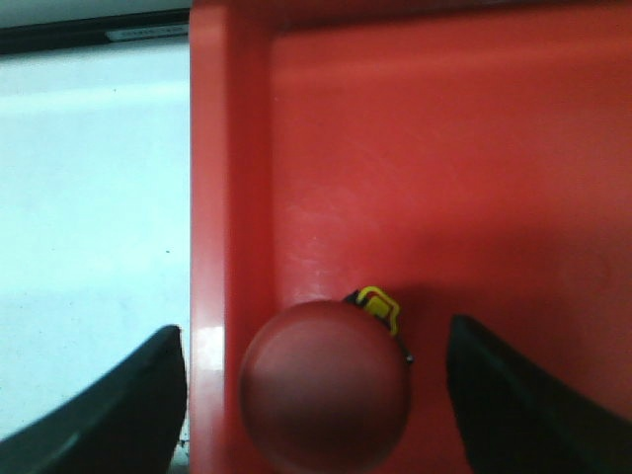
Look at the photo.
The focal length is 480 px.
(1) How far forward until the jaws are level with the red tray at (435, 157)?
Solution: 9.3 centimetres
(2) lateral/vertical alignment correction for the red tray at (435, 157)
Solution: right 4.5 centimetres, up 2.8 centimetres
